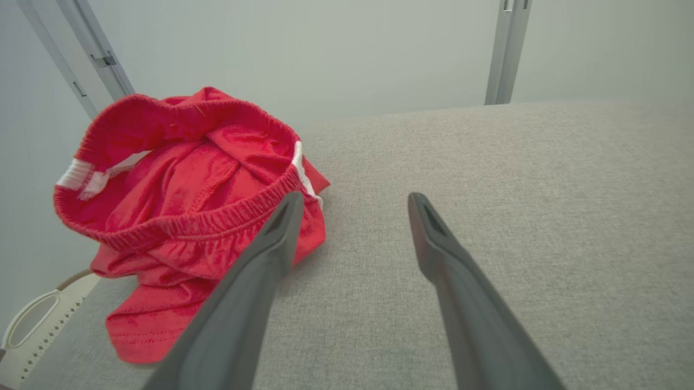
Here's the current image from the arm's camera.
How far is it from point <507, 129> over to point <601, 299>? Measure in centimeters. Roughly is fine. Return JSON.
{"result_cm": 23}

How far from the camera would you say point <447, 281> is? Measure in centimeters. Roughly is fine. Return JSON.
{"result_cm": 7}

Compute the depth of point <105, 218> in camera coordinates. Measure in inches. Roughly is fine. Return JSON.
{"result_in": 7}

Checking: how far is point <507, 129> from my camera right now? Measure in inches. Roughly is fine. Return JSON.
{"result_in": 13}

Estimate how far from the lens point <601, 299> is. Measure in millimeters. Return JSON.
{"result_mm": 159}

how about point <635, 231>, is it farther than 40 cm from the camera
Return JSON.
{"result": false}

